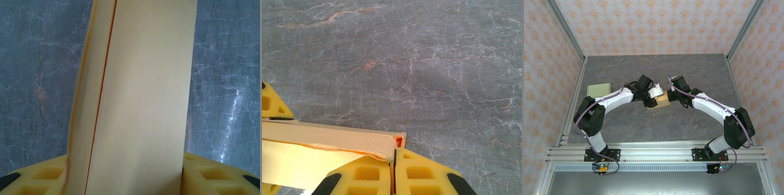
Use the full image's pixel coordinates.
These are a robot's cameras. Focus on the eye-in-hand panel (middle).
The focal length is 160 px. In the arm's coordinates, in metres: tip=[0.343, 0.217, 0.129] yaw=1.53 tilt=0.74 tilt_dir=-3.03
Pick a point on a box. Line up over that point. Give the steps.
Box: pixel (327, 139)
Where the gripper would land: (406, 147)
Error right in the image ≈ -0.041 m
Error up in the image ≈ 0.009 m
Image right, in the arm's axes = (cos(yaw), sin(yaw)) = (cos(1.53), sin(1.53)) = (0.041, 0.999)
Image up, in the arm's axes = (-sin(yaw), cos(yaw)) = (-0.999, 0.041)
Move = error right × image right + error up × image up = -0.041 × (0.041, 0.999) + 0.009 × (-0.999, 0.041) = (-0.011, -0.041) m
Goal = tip + move = (0.343, 0.217) + (-0.011, -0.041) = (0.332, 0.176) m
Length of the move = √((-0.011)² + (-0.041)²) = 0.042 m
Lined up already (within 0.02 m)? 0.042 ≥ 0.02, so no
